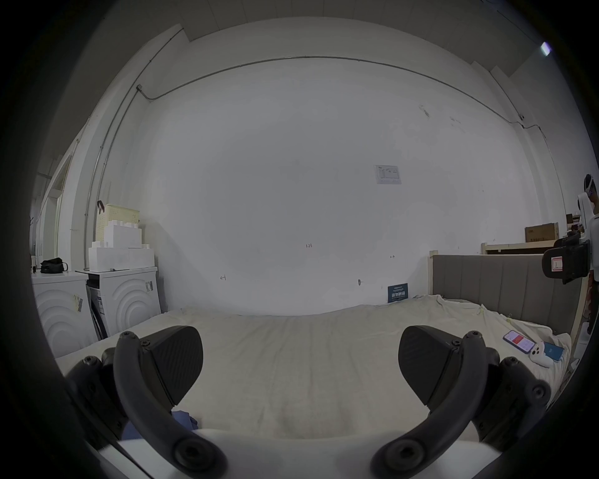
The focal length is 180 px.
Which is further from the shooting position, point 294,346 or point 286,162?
point 286,162

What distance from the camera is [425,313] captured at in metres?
0.764

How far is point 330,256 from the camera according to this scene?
46.82 inches

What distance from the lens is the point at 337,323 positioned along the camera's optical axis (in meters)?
0.889

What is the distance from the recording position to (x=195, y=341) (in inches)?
2.97

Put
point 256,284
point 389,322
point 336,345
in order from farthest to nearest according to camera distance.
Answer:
point 256,284 → point 389,322 → point 336,345

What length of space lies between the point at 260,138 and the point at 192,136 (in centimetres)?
72.5

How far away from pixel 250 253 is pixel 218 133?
111.3 centimetres

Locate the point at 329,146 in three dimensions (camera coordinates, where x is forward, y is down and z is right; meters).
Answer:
(1.242, -0.734, 0.233)

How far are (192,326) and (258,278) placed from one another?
54.9 cm

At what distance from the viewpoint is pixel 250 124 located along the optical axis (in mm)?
1278

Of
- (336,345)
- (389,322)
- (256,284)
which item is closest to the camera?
(336,345)

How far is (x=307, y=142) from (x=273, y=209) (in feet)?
1.976

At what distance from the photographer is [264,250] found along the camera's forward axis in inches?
47.45

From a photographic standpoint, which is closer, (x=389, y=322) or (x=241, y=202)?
(x=389, y=322)

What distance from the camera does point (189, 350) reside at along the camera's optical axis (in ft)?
0.221

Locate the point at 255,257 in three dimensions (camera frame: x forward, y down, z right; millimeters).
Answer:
(1204, 118, -307)

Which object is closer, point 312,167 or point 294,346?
point 294,346

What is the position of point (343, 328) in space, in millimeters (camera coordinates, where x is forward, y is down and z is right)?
(816, 455, 225)

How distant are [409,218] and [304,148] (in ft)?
3.197

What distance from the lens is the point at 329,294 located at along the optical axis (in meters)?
1.168

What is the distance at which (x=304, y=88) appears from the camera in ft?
4.241

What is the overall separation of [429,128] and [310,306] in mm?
2013
